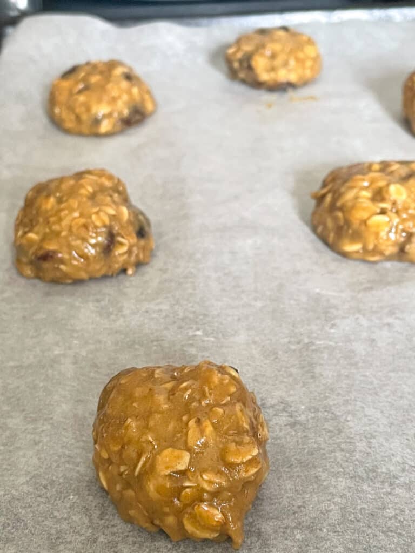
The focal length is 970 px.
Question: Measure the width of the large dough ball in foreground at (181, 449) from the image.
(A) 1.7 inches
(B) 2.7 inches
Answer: A

